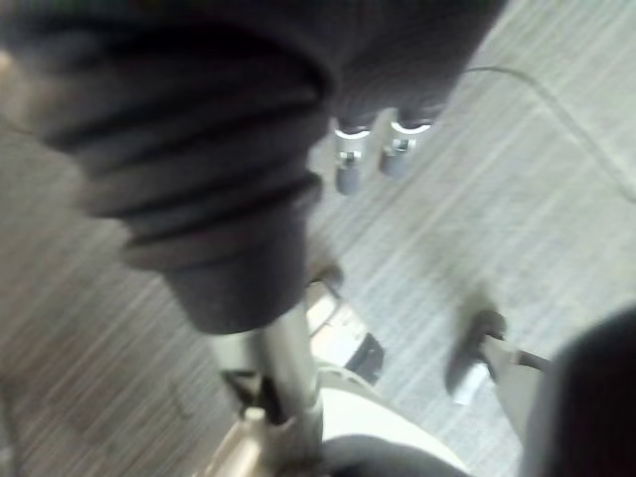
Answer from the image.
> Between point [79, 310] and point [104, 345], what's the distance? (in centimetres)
about 8.6 cm
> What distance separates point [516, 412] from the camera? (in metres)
about 0.379 m
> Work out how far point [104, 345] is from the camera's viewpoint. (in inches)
about 23.6 in
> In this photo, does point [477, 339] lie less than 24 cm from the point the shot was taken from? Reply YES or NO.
NO
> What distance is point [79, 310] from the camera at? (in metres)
about 0.602 m
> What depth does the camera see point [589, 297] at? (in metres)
about 0.592 m
